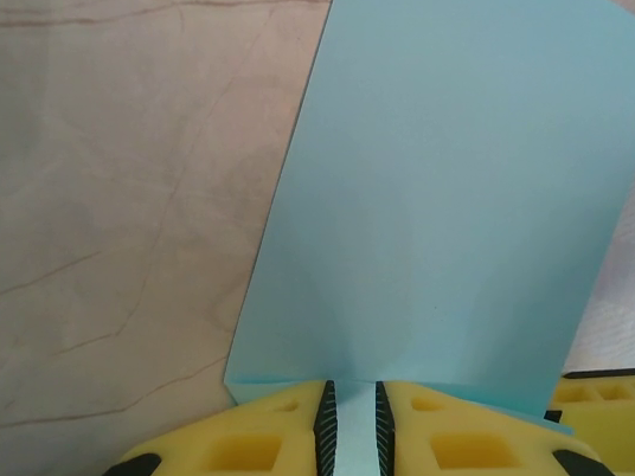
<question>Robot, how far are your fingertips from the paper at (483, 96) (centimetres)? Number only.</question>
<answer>7.0</answer>
